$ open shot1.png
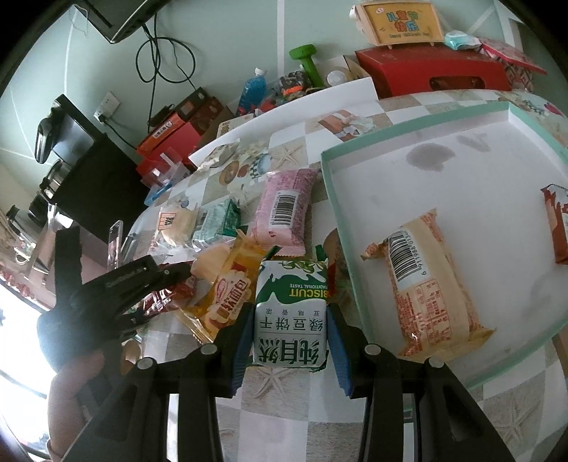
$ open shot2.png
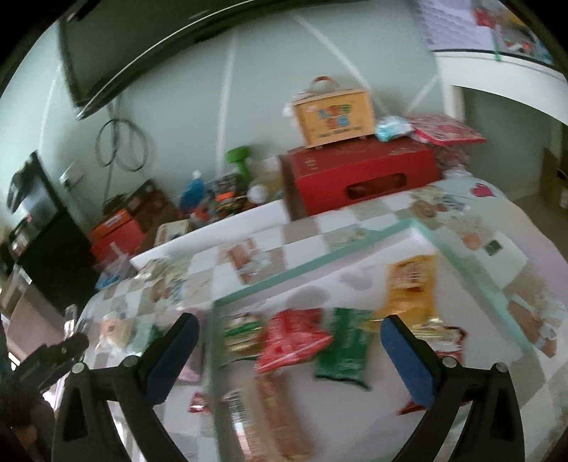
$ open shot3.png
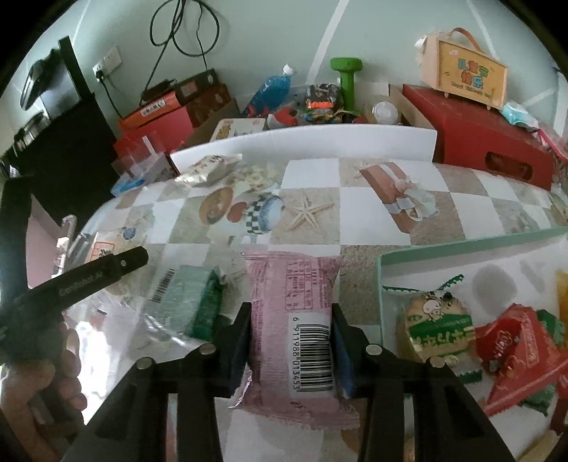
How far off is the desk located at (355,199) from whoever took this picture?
The depth at the desk located at (355,199) is 19.7 centimeters.

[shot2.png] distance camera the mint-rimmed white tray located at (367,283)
The mint-rimmed white tray located at (367,283) lies at roughly 24.7 centimeters from the camera.

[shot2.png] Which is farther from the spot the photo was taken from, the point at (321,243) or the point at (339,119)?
Between the point at (339,119) and the point at (321,243), the one that lies farther from the camera is the point at (339,119).

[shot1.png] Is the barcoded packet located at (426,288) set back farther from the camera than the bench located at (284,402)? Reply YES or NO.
NO

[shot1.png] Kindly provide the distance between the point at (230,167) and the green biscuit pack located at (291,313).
Straight-line distance, the point at (230,167) to the green biscuit pack located at (291,313): 29.9 centimeters.

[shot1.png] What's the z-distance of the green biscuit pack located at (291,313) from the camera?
The distance between the lens and the green biscuit pack located at (291,313) is 11.0 centimeters.

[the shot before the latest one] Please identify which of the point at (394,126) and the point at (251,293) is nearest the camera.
From the camera's viewpoint, the closer of the point at (394,126) and the point at (251,293) is the point at (251,293).

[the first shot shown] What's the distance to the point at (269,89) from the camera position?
The camera is separated from the point at (269,89) by 50.1 centimeters.

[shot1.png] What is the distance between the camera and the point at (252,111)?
The z-distance from the camera to the point at (252,111) is 50.4 centimeters.

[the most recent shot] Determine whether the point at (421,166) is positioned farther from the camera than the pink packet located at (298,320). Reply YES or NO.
YES

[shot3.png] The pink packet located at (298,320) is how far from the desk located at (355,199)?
The distance of the desk located at (355,199) from the pink packet located at (298,320) is about 13.9 centimeters.

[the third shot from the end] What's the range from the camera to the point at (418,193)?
The estimated depth of the point at (418,193) from the camera is 16.6 centimeters.

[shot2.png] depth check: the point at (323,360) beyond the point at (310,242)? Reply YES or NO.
NO

